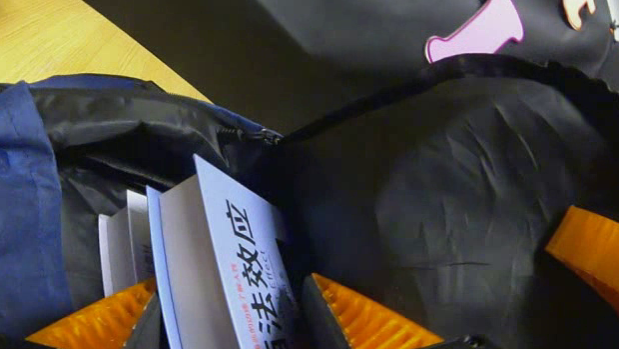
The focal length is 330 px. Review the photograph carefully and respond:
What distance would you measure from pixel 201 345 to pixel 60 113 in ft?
0.465

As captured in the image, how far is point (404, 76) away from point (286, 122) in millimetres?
242

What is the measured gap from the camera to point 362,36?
0.471 metres

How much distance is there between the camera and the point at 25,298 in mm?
82

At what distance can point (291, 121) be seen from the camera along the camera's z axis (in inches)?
22.47

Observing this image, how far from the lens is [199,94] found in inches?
19.04

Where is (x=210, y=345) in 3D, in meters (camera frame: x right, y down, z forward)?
(-0.031, 0.070, 0.094)

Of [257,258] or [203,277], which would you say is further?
[257,258]

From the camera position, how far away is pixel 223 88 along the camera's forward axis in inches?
19.31

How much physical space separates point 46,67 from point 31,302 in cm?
24.5

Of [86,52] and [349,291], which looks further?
[86,52]

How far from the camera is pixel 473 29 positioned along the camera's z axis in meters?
0.484

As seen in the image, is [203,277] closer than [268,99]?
Yes

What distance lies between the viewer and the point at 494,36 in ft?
1.647

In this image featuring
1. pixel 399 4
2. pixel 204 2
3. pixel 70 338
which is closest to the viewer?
pixel 70 338

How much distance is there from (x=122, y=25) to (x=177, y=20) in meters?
0.086

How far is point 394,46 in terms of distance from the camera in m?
0.494

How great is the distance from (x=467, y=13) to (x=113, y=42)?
0.611 metres

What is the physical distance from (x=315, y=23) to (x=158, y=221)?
0.435 metres

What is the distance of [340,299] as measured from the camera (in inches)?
4.83

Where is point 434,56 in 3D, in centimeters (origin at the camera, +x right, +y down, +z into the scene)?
(24.0, -23.3, 51.1)

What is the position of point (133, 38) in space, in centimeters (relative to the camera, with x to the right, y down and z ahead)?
(-25.6, -23.3, 37.9)

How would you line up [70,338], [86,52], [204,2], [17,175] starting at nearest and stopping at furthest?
[70,338], [17,175], [86,52], [204,2]
